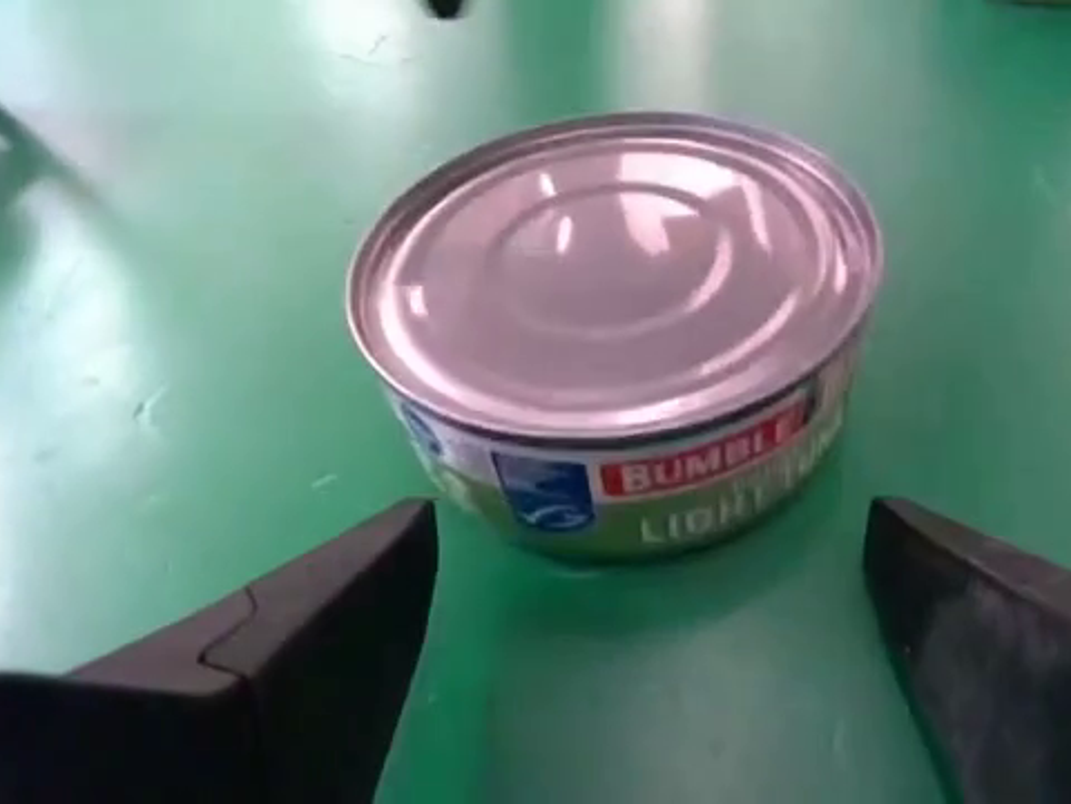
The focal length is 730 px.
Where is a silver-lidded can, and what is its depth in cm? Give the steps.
Location: (616, 278)
Edge pixels: (355, 336), (857, 336)
Span in the image = 857 - 355 = 502 px
Physical span: about 7.1 cm
Distance from the camera = focal length * physical span / span in the image = 730 * 7.1 / 502 = 10.3 cm
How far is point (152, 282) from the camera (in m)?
0.179
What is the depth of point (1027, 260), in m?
0.153
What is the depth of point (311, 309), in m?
0.166
